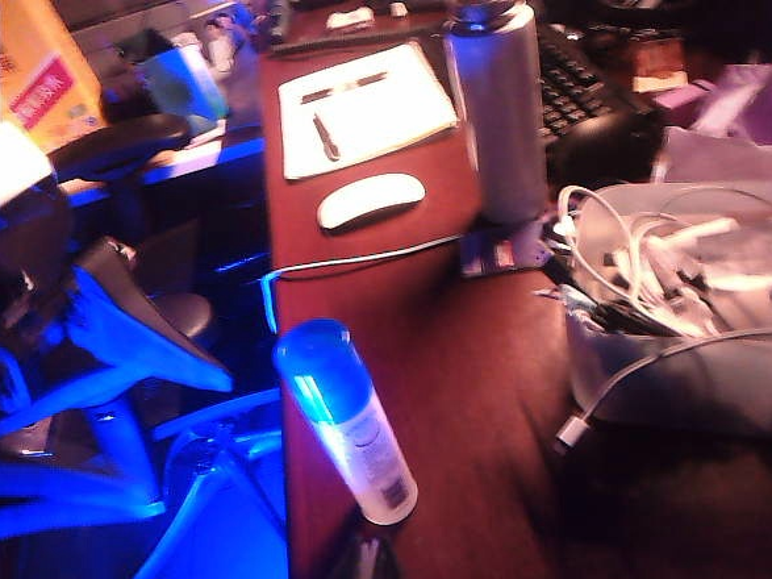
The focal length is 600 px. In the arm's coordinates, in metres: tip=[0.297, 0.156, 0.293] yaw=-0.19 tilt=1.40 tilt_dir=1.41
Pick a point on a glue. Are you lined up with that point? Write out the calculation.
Glue: at (347, 421)
Spot straight below the gripper: below the image
Error right in the image ≈ -0.061 m
Error up in the image ≈ 0.142 m
Image right, in the arm's axes = (cos(yaw), sin(yaw)) = (cos(-0.19), sin(-0.19)) = (0.982, -0.189)
Image up, in the arm's axes = (-sin(yaw), cos(yaw)) = (0.189, 0.982)
Move = error right × image right + error up × image up = -0.061 × (0.982, -0.189) + 0.142 × (0.189, 0.982) = (-0.033, 0.151) m
New position = tip + move = (0.297, 0.156) + (-0.033, 0.151) = (0.264, 0.307) m
Length of the move = √((-0.033)² + 0.151²) = 0.155 m
Lined up (within 0.02 m)? 0.155 ≥ 0.02, so no
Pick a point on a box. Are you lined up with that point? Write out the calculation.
Box: at (693, 328)
Spot straight below the gripper: below the image
Error right in the image ≈ 0.129 m
Error up in the image ≈ 0.209 m
Image right, in the arm's axes = (cos(yaw), sin(yaw)) = (cos(-0.19), sin(-0.19)) = (0.982, -0.189)
Image up, in the arm's axes = (-sin(yaw), cos(yaw)) = (0.189, 0.982)
Move = error right × image right + error up × image up = 0.129 × (0.982, -0.189) + 0.209 × (0.189, 0.982) = (0.166, 0.181) m
New position = tip + move = (0.297, 0.156) + (0.166, 0.181) = (0.463, 0.337) m
Length of the move = √(0.166² + 0.181²) = 0.246 m
Lined up (within 0.02 m)? 0.246 ≥ 0.02, so no
